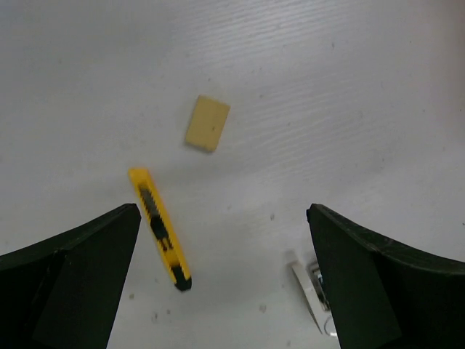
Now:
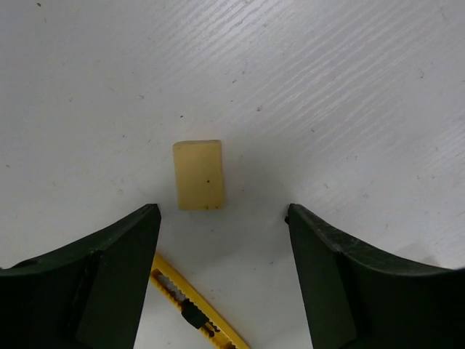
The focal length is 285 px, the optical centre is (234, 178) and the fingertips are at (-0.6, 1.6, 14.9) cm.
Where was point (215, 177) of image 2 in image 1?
[218, 127]
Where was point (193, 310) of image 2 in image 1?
[159, 225]
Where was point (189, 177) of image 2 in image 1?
[200, 120]
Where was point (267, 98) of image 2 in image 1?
[269, 91]
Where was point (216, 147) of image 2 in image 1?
[226, 109]
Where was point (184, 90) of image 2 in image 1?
[218, 63]
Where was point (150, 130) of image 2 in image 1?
[183, 80]
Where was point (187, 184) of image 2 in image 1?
[197, 124]
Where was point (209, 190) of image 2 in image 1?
[210, 135]
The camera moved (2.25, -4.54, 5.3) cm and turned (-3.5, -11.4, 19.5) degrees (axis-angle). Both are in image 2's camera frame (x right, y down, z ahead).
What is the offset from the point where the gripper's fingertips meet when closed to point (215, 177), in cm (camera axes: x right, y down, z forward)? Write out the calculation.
Same point in image 1: (218, 127)
Lens distortion: small
With the camera's turn undone = (218, 127) rotated by (3.5, 11.4, -19.5) degrees = (255, 108)
Parallax in y = 108 - 177 = -69 px
Pixels from centre = 108 - 178 = -70 px
Depth = (focal length × move down - pixels from centre × move ahead) / parallax = (285 × (-4.54) - (-70) × 5.3) / (-69) = (-1293.9 - (-371)) / (-69) = -922.9 / (-69) = 13.4 cm
Right of the camera = (x - centre x) × depth / focal length = (215 - 234) × 13.4 / 285 = -0.9 cm
Down from the camera = (y - centre y) × depth / focal length = (177 - 178) × 13.4 / 285 = 0.0 cm
From the fingertips = (right, down, depth) - fingertips = (-0.9, 0.0, 13.4) - (-0.6, 1.6, 14.9) = (-0.3, -1.6, -1.5) cm
Between the fingers? no
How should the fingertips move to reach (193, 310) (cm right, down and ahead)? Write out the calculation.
Same point in image 1: (159, 225)
Lens distortion: small
With the camera's turn undone = (159, 225) rotated by (3.5, 11.4, -19.5) degrees = (233, 219)
Parallax in y = 219 - 310 = -91 px
Pixels from centre = 219 - 178 = 41 px
Depth = (focal length × move down - pixels from centre × move ahead) / parallax = (285 × (-4.54) - 41 × 5.3) / (-91) = (-1293.9 - 217.3) / (-91) = -1511.2 / (-91) = 16.6 cm
Right of the camera = (x - centre x) × depth / focal length = (193 - 234) × 16.6 / 285 = -2.4 cm
Down from the camera = (y - centre y) × depth / focal length = (310 - 178) × 16.6 / 285 = 7.7 cm
From the fingertips = (right, down, depth) - fingertips = (-2.4, 7.7, 16.6) - (-0.6, 1.6, 14.9) = (-1.8, 6.1, 1.7) cm
Between the fingers? no
